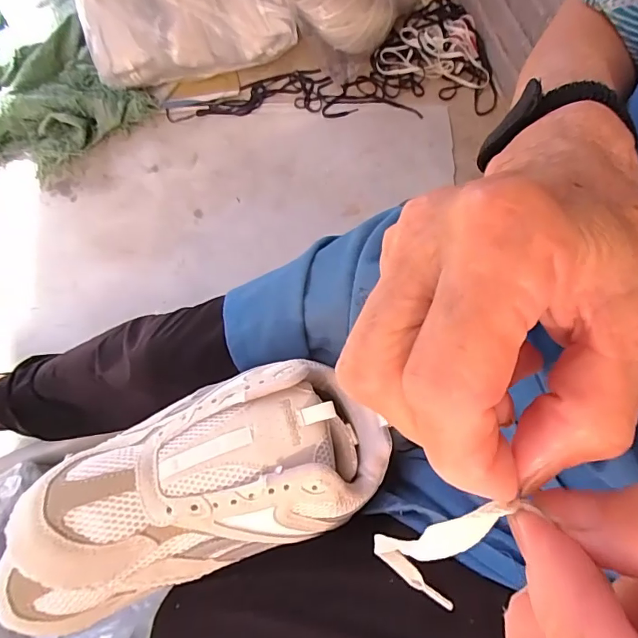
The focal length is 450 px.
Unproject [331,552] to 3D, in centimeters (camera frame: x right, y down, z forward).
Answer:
(1.0, 14.9, 30.9)

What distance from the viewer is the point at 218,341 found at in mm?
383

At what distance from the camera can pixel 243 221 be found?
32.69 inches

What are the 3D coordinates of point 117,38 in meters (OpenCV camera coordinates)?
(-0.397, -0.562, 0.887)

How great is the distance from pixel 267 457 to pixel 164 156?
80.0 centimetres

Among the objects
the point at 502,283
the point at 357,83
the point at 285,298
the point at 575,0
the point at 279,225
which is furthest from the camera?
the point at 357,83

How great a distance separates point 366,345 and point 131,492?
0.246 meters

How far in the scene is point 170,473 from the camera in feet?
0.980

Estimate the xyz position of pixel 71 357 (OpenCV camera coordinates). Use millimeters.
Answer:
(-298, 43, 597)

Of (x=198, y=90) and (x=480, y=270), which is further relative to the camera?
(x=198, y=90)

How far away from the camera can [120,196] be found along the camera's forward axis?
35.38 inches

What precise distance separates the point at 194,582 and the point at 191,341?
0.544 ft

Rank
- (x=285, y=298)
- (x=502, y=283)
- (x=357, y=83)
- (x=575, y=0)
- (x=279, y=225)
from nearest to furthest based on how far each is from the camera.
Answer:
(x=502, y=283)
(x=575, y=0)
(x=285, y=298)
(x=279, y=225)
(x=357, y=83)

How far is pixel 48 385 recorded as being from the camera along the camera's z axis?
60.4cm

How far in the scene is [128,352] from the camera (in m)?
0.433

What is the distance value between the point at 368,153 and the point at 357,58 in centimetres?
23.7

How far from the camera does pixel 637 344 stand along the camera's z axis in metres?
0.104

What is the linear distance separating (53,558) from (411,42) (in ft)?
3.417

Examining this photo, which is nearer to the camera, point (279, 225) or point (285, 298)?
point (285, 298)

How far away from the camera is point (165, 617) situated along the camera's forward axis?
12.53 inches

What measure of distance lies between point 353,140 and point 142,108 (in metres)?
0.430

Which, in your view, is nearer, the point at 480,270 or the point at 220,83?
the point at 480,270

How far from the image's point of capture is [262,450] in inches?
11.69
